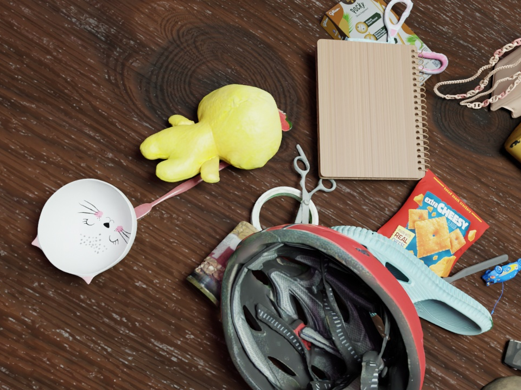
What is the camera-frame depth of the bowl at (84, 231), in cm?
61.3
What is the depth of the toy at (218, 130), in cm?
67.6
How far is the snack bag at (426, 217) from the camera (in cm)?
74.5
